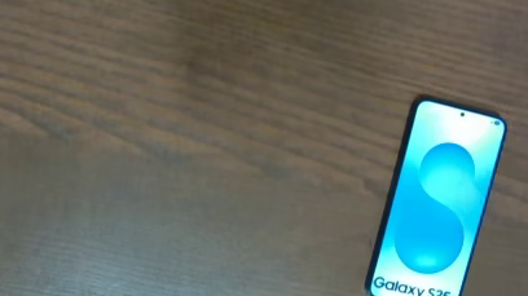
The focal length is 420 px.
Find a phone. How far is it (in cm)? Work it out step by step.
Location: (454, 133)
Opposite edges: (388, 193), (482, 217)
Size in the image = √((482 − 388)² + (217 − 193)²) = 97 px
Actual size ≈ 7.6 cm
Distance from the camera = focal length × actual size ÷ size in the image = 420 × 7.6 ÷ 97 = 32.9 cm
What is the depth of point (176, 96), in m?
0.308
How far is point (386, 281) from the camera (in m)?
0.324
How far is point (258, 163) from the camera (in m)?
0.317
